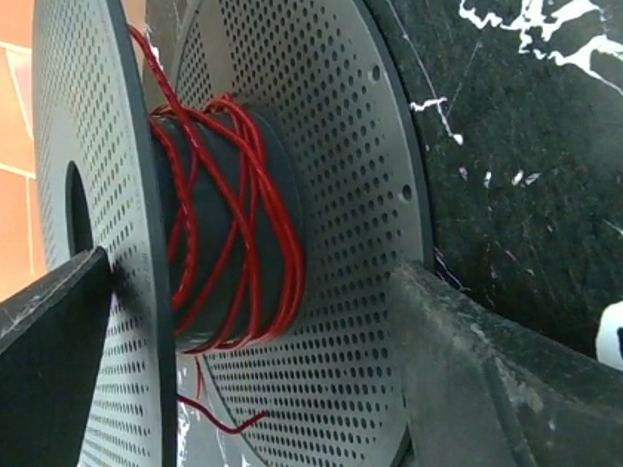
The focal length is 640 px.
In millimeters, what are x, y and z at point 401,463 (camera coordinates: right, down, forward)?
(23, 61, 176)

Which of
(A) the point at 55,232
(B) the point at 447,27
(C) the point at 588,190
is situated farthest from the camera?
(A) the point at 55,232

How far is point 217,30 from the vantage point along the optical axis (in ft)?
0.80

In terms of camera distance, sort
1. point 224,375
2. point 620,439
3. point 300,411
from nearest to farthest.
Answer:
point 620,439 < point 300,411 < point 224,375

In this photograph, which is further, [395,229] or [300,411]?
[300,411]

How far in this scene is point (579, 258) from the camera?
0.12 metres

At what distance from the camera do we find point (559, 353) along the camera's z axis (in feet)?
0.31

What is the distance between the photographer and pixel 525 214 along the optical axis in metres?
0.12

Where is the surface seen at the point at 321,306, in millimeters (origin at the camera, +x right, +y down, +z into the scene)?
(2, 22, 200)

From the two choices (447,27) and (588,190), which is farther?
(447,27)

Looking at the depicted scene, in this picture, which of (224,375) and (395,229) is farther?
(224,375)

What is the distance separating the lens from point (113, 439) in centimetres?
16.6

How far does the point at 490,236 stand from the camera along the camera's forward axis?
135mm

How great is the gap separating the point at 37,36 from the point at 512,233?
0.604 ft

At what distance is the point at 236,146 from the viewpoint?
0.20 m

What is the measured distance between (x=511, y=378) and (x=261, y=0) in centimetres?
15.8

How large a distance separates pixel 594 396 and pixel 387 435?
0.11 m

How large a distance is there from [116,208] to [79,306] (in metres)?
0.02

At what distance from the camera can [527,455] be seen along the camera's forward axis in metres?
0.08

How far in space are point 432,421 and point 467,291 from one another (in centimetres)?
3.3

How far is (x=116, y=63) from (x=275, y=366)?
143mm

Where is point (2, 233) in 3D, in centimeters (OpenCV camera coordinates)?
(-21.2, 0.0, 42.2)

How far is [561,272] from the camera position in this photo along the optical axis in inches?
4.74
